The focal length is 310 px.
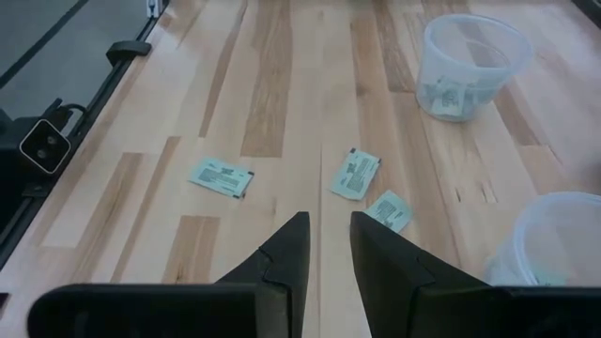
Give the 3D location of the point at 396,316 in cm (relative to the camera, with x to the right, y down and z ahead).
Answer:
(2.1, 3.3, 6.8)

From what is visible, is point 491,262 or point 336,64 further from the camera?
point 336,64

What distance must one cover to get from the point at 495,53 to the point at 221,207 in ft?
1.16

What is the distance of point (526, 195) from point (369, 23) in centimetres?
35.0

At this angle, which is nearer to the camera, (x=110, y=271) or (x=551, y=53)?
(x=110, y=271)

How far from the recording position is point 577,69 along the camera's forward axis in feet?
1.41

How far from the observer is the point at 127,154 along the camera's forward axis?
339mm

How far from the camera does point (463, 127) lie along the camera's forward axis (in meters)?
0.36

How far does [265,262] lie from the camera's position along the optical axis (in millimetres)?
68

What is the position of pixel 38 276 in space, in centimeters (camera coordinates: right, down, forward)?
(-22.6, 9.0, 26.0)

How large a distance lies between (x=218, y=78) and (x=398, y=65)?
0.26 meters

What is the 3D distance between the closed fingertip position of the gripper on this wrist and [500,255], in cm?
19.5

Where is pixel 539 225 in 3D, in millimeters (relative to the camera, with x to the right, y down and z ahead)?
(172, 39, 218)

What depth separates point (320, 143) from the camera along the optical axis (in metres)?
0.35

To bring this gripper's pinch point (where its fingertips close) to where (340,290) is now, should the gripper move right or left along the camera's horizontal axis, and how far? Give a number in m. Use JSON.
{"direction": "right", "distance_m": 0.021}

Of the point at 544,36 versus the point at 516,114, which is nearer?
the point at 516,114

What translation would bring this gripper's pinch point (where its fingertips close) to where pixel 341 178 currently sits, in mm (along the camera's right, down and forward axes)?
(30, -11, 209)

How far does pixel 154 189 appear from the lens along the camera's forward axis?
312 mm

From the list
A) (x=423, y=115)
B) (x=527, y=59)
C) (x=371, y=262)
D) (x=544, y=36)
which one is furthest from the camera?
(x=544, y=36)

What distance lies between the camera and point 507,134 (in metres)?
0.35

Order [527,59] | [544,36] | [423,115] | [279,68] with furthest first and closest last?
[544,36], [279,68], [423,115], [527,59]

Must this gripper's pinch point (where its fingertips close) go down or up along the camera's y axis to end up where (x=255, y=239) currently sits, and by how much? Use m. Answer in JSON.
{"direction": "down", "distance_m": 0.044}

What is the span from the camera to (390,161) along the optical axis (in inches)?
13.07

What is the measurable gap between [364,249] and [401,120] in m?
0.31

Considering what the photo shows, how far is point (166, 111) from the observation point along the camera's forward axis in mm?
380

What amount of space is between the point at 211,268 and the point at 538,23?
0.62 m

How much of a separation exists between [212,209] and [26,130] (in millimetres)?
190
